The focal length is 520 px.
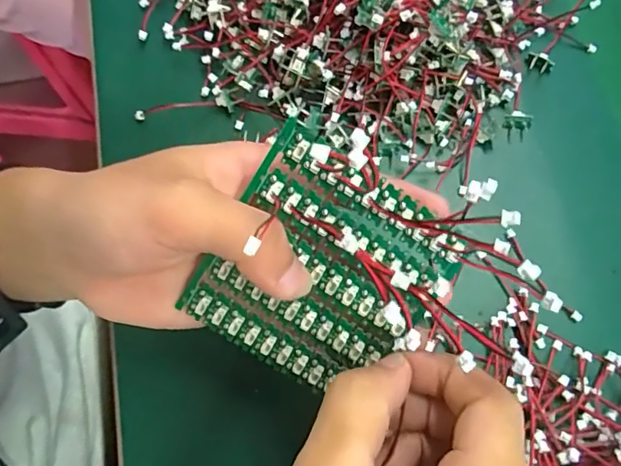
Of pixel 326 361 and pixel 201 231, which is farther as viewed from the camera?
pixel 326 361

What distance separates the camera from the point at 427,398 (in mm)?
181

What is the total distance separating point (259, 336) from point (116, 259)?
63mm

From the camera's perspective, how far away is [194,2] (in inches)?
12.38

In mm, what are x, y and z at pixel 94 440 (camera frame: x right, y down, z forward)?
(-148, 143, 364)

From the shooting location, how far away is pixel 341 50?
28.2 cm

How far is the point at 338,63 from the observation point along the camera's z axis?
0.288 meters

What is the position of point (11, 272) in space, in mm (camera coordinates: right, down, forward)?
(-131, 17, 234)

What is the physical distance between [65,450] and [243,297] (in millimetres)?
237

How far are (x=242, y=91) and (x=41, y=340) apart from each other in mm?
246

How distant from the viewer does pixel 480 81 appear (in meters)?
0.296

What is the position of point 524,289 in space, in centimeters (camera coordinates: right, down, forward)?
(10.9, 2.9, 25.9)

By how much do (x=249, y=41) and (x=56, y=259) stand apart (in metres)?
0.169

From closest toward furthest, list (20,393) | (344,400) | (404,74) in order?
1. (344,400)
2. (404,74)
3. (20,393)

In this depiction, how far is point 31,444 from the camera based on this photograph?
34.3 cm

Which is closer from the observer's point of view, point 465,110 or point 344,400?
point 344,400

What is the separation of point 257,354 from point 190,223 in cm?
6.7

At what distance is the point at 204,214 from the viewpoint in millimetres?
172

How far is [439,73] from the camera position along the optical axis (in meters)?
0.287

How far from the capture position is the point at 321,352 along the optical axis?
20.8 cm

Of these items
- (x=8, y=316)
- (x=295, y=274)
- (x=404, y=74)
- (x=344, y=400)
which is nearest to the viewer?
(x=344, y=400)

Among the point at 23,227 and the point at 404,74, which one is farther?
the point at 404,74

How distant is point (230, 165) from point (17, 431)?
10.29 inches
